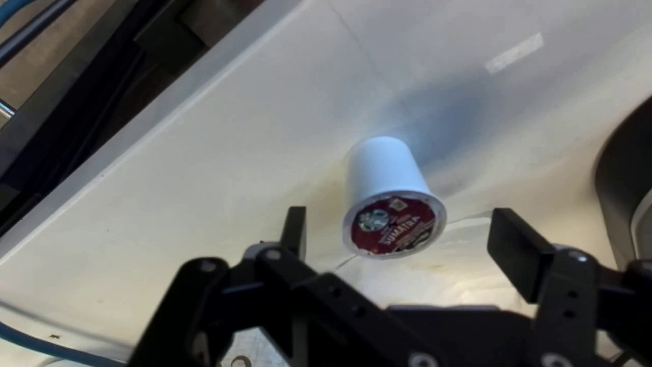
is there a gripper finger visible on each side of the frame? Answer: Yes, there's a black finger on the left and another on the right.
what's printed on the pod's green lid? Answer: lid is dark red, not green; it says Sumatra
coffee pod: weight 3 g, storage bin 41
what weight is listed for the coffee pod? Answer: The coffee pod's listed weight is 3 g.
Please report the distance between the lens and the point near column 383, row 166. Round it. Answer: I'd estimate 17 centimeters.
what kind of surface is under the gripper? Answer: a white tabletop
